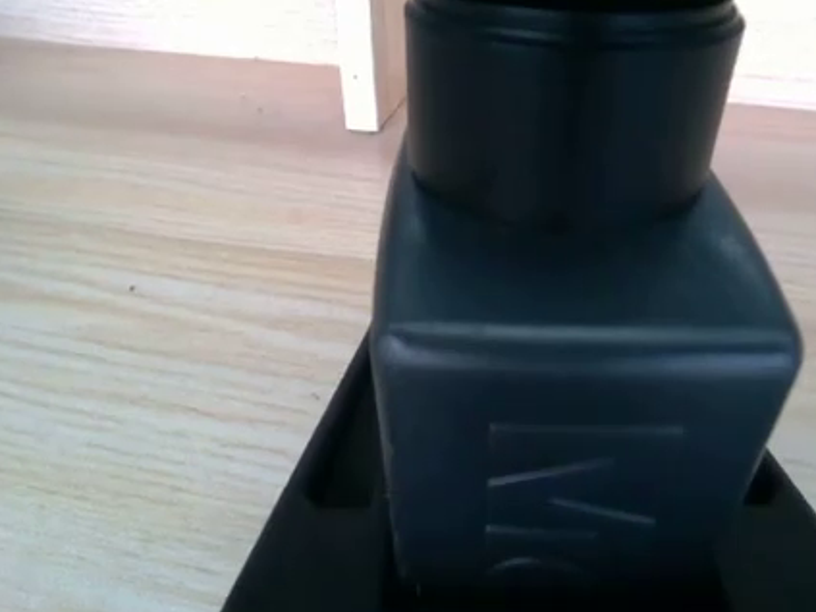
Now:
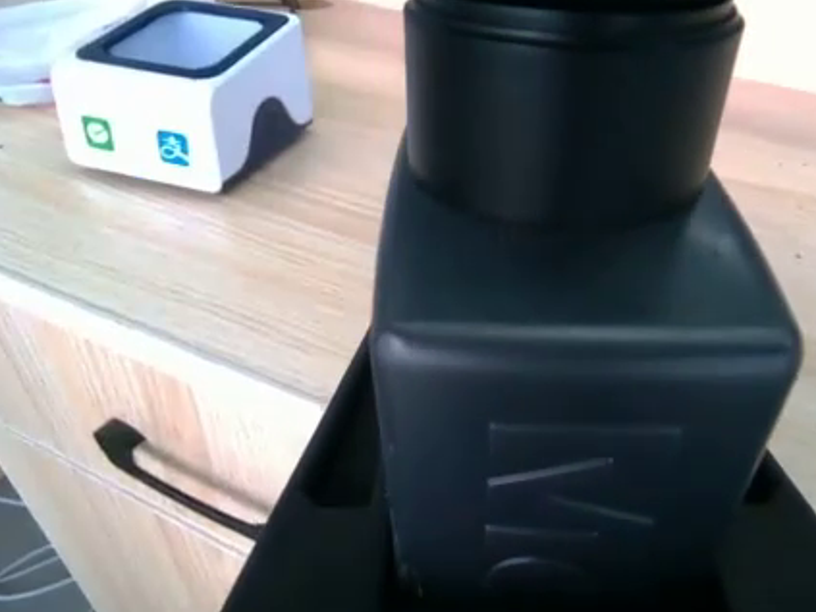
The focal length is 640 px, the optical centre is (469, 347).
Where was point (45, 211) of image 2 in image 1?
out of view
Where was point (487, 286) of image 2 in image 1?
on the gripper
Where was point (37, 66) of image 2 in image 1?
out of view
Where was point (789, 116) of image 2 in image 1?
hidden
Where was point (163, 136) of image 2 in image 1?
out of view
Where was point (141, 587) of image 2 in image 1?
out of view
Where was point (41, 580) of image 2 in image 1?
out of view
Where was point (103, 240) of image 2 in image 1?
out of view
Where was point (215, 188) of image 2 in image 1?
out of view
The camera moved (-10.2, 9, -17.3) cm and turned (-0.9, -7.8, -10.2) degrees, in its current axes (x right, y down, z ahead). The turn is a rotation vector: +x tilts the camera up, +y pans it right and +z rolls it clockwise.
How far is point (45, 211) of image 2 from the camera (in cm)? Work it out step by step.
Same point in image 1: out of view, so can't triangulate
Depth ≈ 33.1 cm
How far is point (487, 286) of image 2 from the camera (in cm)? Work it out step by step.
Same point in image 1: it moves with the camera, so can't triangulate
Depth ≈ 5.8 cm
